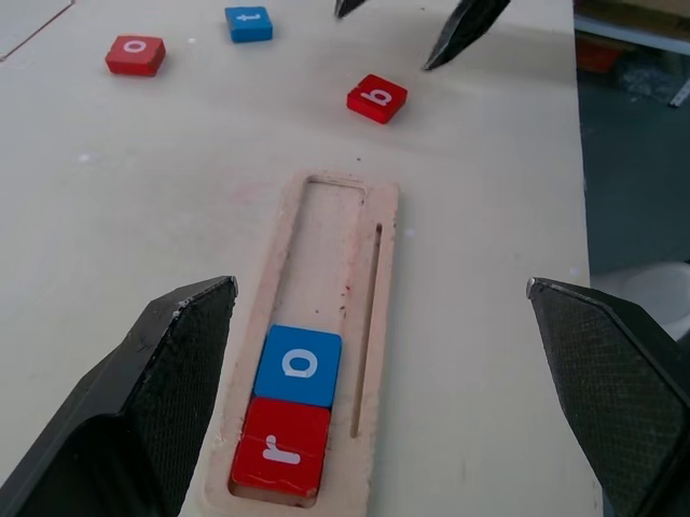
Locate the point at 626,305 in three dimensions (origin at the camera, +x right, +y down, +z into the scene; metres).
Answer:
(0.051, 0.008, 0.076)

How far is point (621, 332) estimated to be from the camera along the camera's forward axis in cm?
7.0

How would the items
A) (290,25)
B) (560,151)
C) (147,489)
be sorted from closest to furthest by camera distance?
1. (147,489)
2. (560,151)
3. (290,25)

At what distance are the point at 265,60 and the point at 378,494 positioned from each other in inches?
10.87

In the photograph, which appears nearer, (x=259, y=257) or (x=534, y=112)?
(x=259, y=257)

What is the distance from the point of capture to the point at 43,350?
17.6 centimetres

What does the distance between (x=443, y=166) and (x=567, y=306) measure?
0.595ft

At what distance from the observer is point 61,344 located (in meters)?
0.178

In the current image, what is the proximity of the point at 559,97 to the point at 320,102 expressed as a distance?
172 mm

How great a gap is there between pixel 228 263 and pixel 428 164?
0.429 feet

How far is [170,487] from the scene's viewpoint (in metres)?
0.068

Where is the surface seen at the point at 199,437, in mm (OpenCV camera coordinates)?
(-27, 34, 81)

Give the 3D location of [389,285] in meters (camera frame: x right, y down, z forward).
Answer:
(0.022, 0.012, 0.201)

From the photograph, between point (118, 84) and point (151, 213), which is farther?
point (118, 84)

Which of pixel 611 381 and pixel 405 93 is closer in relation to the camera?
pixel 611 381

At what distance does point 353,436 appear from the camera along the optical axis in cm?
16.3

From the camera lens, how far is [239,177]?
0.779 feet

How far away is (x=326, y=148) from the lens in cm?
25.5

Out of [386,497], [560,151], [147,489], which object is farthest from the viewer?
[560,151]

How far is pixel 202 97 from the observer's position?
0.892ft

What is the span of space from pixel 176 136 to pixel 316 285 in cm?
13.1

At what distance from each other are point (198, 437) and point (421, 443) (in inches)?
4.42

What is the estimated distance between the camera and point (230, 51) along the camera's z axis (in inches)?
11.85
